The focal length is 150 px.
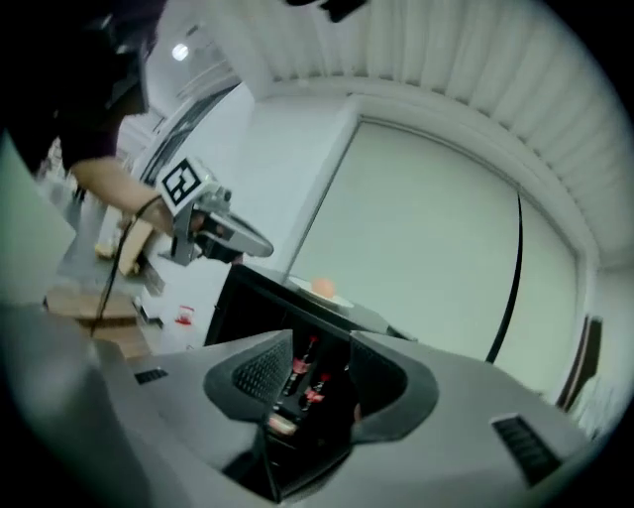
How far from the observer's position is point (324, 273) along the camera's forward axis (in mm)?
952

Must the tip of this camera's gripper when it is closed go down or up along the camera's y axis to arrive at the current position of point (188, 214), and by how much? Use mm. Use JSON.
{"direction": "up", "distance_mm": 110}

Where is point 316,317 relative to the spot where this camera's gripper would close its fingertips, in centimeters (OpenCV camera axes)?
(0.1, 4.6, 13.3)

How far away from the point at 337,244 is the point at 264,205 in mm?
526

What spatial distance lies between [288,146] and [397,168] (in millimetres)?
828

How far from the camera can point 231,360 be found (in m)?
0.058

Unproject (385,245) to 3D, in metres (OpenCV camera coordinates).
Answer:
(0.422, -0.074, 0.917)

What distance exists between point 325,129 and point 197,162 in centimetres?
113.1

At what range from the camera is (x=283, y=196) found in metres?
0.875

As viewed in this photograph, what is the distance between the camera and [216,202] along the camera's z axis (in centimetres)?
19.5

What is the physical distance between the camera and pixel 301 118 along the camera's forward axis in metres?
0.976

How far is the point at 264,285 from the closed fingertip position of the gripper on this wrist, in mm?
187

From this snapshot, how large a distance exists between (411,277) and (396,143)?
3.552 feet

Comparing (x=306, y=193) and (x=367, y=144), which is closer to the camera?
(x=306, y=193)

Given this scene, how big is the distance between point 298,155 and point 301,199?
37.2cm

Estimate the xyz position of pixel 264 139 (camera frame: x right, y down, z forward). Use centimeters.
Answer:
(-45.6, -95.9, 99.8)

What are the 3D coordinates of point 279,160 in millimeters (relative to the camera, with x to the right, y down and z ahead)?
(-283, -681, 932)

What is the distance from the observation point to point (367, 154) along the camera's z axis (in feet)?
3.342

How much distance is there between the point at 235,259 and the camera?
9.79 inches

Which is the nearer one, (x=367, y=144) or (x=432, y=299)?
(x=432, y=299)

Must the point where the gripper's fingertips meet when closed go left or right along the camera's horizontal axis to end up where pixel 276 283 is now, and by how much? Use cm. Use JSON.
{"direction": "left", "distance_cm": 7.1}

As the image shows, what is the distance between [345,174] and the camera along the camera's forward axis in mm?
1021

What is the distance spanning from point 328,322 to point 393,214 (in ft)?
3.068

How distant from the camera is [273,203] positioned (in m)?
0.883
